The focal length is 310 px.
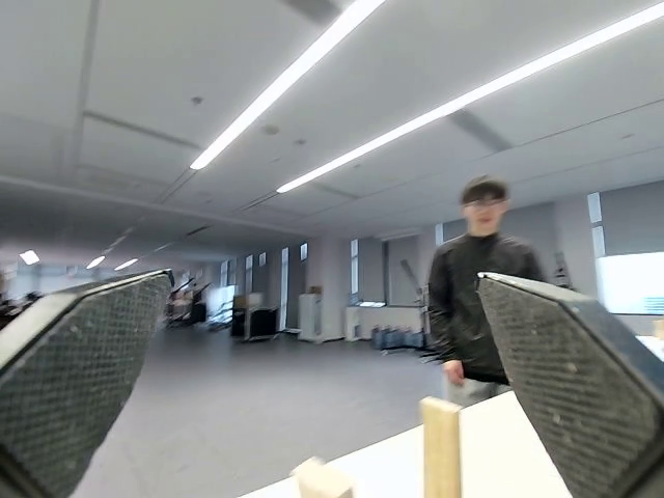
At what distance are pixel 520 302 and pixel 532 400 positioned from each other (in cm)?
2.5

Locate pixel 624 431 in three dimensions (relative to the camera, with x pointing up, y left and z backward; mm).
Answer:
(-33, -58, -61)

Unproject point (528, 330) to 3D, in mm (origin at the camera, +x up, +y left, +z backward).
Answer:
(-16, -47, -75)

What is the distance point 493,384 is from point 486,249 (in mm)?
508

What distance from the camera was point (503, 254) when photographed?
1201mm

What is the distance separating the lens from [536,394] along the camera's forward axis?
0.252 feet

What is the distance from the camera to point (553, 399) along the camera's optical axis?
73 mm

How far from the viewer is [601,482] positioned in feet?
0.22

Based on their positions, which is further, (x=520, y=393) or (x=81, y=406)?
(x=520, y=393)

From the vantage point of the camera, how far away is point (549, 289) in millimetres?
73

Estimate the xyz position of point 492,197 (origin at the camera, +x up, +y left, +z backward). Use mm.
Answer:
(260, -620, -1211)

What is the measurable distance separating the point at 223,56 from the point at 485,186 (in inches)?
79.00

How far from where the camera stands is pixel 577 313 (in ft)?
0.21

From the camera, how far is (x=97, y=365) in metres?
0.06

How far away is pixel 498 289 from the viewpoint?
0.279 ft

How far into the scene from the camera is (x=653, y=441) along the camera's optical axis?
5.8 centimetres

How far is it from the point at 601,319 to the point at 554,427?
29 mm

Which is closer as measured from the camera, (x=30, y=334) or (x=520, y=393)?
(x=30, y=334)

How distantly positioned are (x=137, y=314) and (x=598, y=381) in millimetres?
107

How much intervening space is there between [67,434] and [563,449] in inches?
4.08
